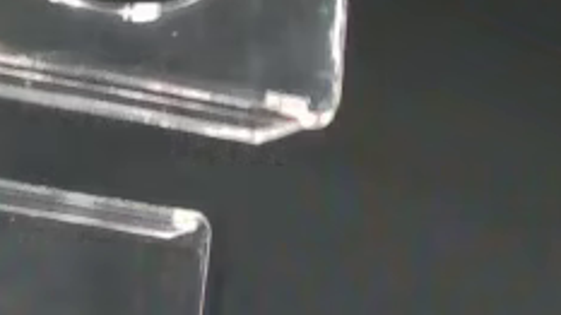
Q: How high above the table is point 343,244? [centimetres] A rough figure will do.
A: 0 cm.
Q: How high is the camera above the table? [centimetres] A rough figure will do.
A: 39 cm.
